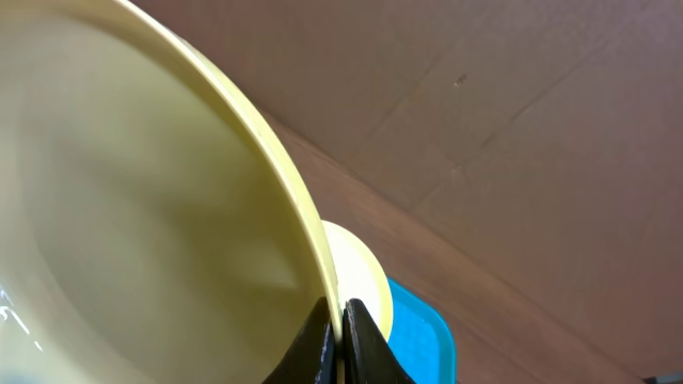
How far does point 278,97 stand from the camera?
1.898 feet

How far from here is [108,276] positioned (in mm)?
127

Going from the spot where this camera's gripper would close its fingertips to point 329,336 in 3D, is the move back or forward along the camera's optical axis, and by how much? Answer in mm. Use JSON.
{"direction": "back", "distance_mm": 23}

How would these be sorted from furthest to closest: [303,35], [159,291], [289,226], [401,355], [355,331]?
[303,35], [401,355], [159,291], [289,226], [355,331]

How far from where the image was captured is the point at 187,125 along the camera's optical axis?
0.097 meters

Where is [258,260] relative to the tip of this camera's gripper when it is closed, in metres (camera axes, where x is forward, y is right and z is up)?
(0.009, -0.024, 0.014)

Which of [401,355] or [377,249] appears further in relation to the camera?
[377,249]

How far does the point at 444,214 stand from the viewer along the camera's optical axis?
0.626 meters

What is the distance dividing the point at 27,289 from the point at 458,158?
535 millimetres

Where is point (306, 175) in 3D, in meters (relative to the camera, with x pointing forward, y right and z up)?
(0.547, -0.050, 0.024)

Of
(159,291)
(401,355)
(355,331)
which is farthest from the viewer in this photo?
(401,355)

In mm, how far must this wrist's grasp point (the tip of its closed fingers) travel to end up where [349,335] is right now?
23

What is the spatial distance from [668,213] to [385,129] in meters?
0.446

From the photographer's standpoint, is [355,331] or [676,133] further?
[676,133]

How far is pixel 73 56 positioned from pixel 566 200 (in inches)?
24.96

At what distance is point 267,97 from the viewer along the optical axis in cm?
58.4

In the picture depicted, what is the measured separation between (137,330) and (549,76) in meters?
0.527

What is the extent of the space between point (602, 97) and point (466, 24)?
0.206 meters

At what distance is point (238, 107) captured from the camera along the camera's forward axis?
84 millimetres

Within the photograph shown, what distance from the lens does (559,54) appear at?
442 mm

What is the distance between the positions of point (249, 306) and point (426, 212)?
555 millimetres

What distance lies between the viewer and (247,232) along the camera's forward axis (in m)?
0.102

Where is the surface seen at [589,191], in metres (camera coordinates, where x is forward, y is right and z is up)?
(0.532, 0.390, -0.001)

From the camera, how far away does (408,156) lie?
57.9cm

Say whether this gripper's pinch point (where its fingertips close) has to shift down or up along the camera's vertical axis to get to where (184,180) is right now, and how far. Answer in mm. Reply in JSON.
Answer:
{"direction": "up", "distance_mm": 38}

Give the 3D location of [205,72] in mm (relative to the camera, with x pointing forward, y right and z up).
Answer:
(84, -32, 29)

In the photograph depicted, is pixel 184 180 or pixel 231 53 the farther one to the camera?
pixel 231 53
